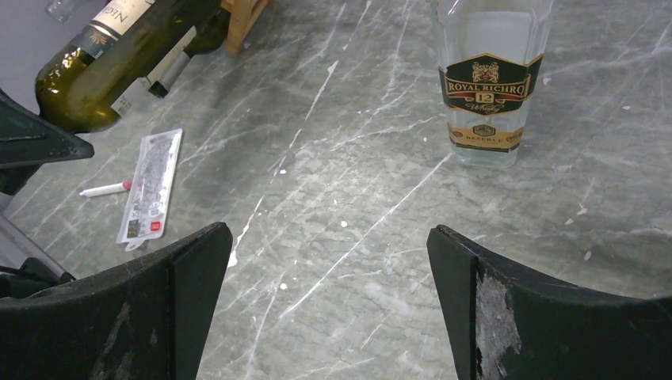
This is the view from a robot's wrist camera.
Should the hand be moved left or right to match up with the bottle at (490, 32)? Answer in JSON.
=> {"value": "right"}
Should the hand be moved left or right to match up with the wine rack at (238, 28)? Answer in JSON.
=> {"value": "left"}
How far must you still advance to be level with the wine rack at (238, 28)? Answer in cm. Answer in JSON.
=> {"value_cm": 39.0}
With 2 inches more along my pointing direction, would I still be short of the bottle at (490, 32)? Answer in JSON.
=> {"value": true}
